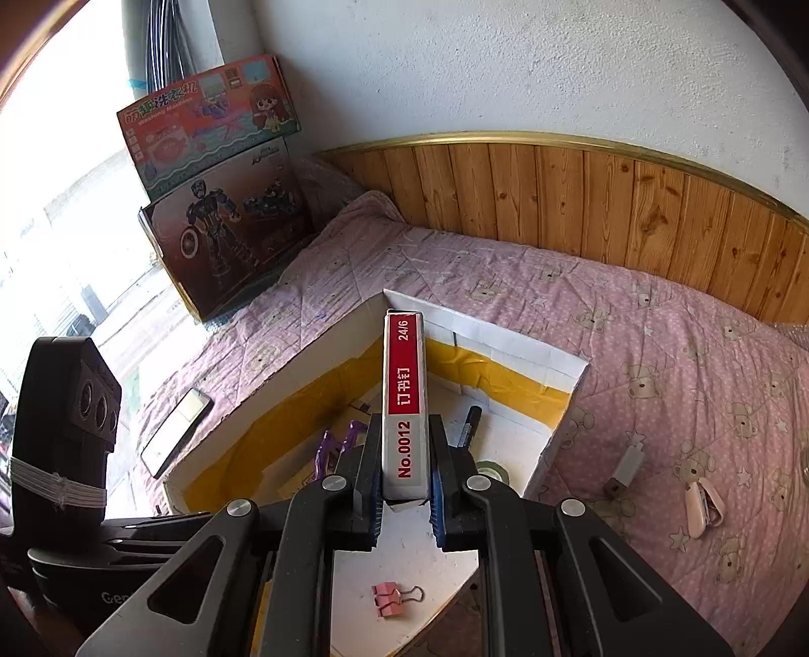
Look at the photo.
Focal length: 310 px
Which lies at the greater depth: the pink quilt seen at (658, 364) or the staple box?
pink quilt
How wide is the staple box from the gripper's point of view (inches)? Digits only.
0.6
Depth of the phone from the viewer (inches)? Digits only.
15.6
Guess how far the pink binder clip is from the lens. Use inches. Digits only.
7.5
